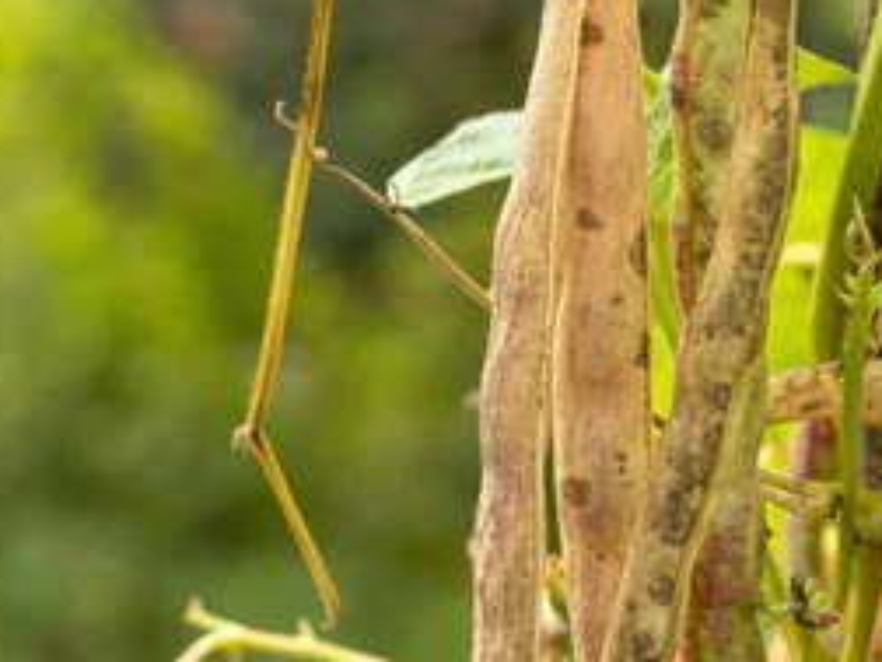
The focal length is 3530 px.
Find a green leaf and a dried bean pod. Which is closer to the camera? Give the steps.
Green leaf: pixel (505, 134), depth ~ 58.4 cm
Dried bean pod: pixel (712, 134), depth ~ 46.7 cm
Depths: 46.7 < 58.4
Closer: dried bean pod
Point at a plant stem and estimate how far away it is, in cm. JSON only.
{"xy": [306, 155], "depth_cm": 48.4}
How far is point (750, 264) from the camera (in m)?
0.456
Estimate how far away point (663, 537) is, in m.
0.463
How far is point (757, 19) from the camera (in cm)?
45.4
